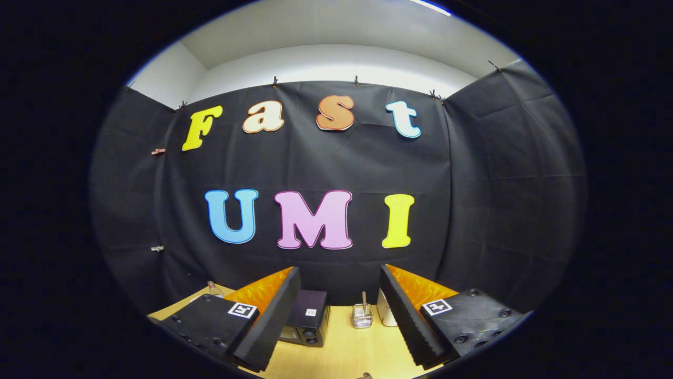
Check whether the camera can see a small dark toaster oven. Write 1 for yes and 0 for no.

1

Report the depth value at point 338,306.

25.2 in

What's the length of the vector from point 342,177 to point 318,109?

18.7 in

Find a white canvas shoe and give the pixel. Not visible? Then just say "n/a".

n/a

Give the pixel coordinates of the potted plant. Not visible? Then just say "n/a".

n/a

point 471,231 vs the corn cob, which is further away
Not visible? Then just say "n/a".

n/a

